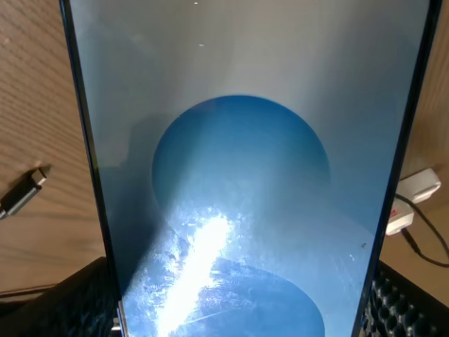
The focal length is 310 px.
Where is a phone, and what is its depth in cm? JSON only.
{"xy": [247, 92], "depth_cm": 6.8}
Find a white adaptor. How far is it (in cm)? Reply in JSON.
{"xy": [417, 186], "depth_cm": 43.6}
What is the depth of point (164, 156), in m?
0.074
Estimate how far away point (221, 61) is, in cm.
6.5
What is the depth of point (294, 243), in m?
0.081
